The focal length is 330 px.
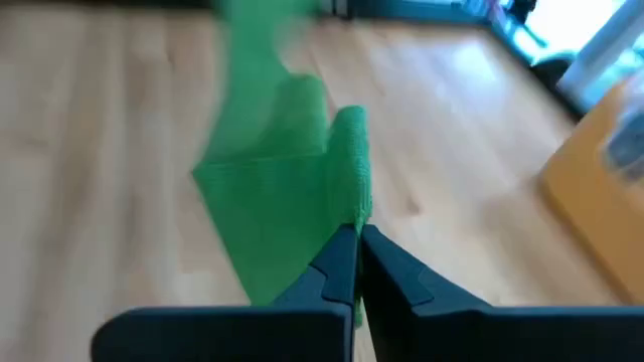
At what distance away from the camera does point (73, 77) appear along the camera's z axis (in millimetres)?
311

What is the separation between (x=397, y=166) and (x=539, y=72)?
357mm

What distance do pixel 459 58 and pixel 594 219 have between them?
0.302 m

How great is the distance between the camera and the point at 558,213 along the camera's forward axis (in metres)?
0.344

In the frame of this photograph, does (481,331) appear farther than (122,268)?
No

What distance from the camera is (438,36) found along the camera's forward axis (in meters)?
0.527

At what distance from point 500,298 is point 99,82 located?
16.52 inches

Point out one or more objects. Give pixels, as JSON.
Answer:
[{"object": "loose strip", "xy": [272, 191]}]

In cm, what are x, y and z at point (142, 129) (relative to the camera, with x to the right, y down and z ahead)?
(-16.9, -4.8, 29.4)

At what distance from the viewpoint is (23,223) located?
0.224 metres

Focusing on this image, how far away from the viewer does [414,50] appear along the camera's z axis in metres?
0.484

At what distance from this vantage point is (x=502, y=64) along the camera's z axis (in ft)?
1.705

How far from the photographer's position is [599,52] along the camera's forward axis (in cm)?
48.7

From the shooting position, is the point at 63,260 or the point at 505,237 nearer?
the point at 63,260

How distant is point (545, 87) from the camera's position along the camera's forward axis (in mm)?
504

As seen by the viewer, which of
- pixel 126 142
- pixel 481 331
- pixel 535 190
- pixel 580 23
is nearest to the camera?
pixel 481 331

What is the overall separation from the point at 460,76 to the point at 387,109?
0.158 m

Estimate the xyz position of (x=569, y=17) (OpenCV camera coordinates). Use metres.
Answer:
(0.459, -0.313, 0.612)
